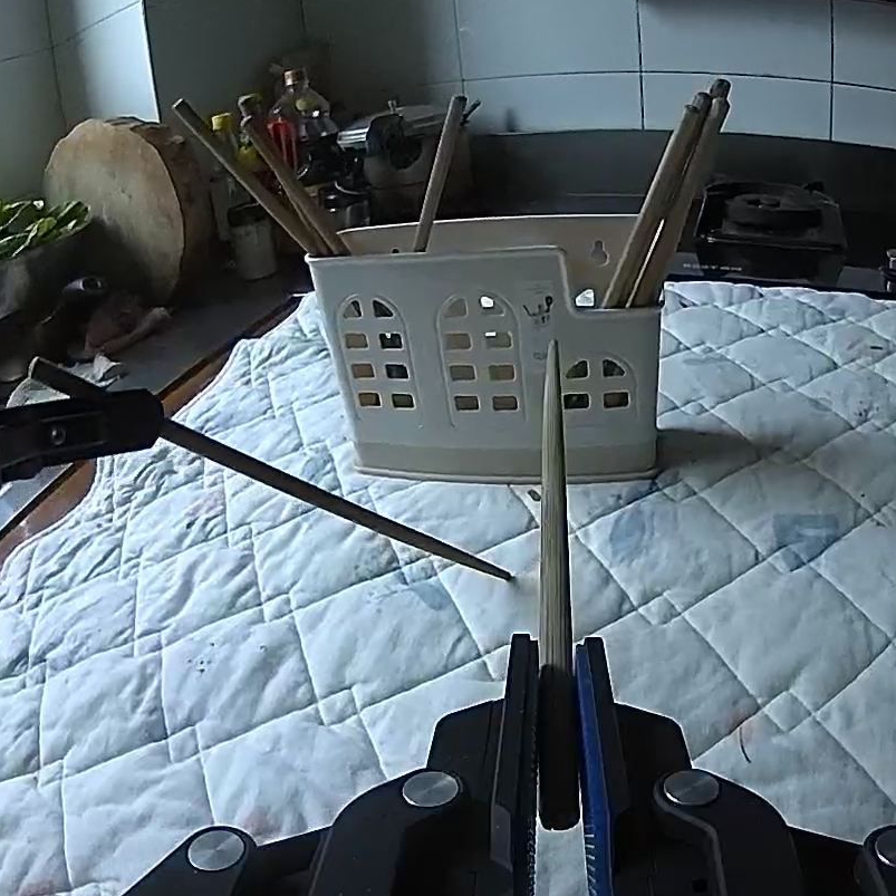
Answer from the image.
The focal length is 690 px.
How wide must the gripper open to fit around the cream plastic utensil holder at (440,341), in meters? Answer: 0.187 meters wide.
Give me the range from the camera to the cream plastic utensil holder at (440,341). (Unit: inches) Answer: 14.4 inches from the camera.
